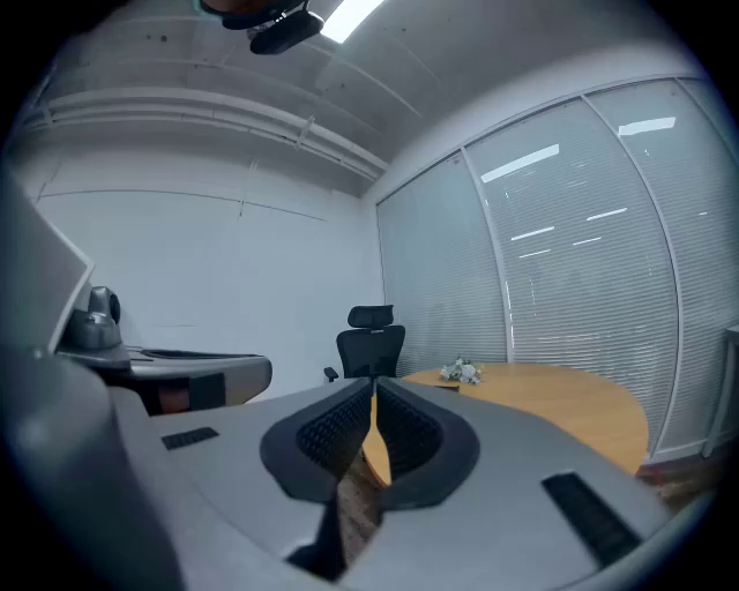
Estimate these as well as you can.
the point at [515, 276] z-depth	85 centimeters
sensor-to-point at [299, 320] distance	136 centimeters
the point at [364, 261] z-depth	188 centimeters
estimated depth of the point at [413, 224]	144 centimeters
